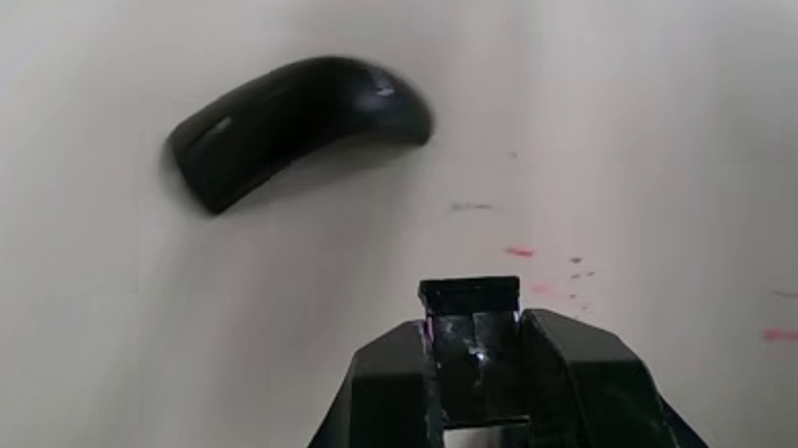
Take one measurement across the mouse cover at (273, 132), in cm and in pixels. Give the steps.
Real size ≈ 10.0 cm
Opposite edges: (173, 166), (411, 86)
Apparent size = √((411 − 173)² + (166 − 86)²) = 251 px
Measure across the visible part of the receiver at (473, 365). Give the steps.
Real size ≈ 1.9 cm
Opposite edges: (469, 279), (477, 427)
Apparent size = √((477 − 469)² + (427 − 279)²) = 148 px
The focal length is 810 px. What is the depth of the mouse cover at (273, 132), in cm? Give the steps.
Depth = focal length × real size / apparent size = 810 × 10.0 / 251 = 32.3 cm
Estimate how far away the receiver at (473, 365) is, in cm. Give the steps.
Depth = focal length × real size / apparent size = 810 × 1.9 / 148 = 10.4 cm
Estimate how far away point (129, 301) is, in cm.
28.0
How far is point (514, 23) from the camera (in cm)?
39.2
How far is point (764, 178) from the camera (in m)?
0.322
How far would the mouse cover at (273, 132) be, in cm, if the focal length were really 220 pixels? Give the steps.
Depth = focal length × real size / apparent size = 220 × 10.0 / 251 = 8.8 cm
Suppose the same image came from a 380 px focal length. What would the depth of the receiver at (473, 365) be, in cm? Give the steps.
Depth = focal length × real size / apparent size = 380 × 1.9 / 148 = 4.9 cm
